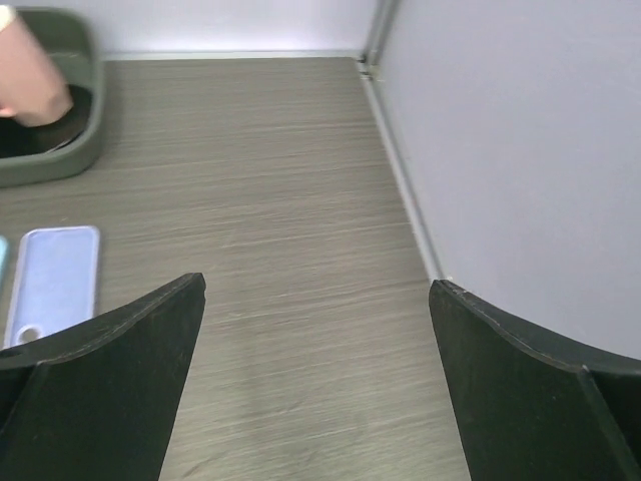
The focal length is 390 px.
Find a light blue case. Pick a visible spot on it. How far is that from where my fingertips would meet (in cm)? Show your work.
Where the fingertips would meet: at (314, 287), depth ≈ 14.9 cm
Light blue case: at (56, 271), depth ≈ 42.0 cm
Ahead = object depth - fingertip depth = 42.0 - 14.9 = 27.1 cm
Right of the fingertips ≈ -28.4 cm
Down from the fingertips ≈ 1.5 cm
Total distance = √(ahead² + right² + down²) = √(27.1² + (-28.4)² + 1.5²) = 39.3 cm
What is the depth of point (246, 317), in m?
0.434
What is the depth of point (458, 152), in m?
0.491
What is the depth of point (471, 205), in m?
0.478
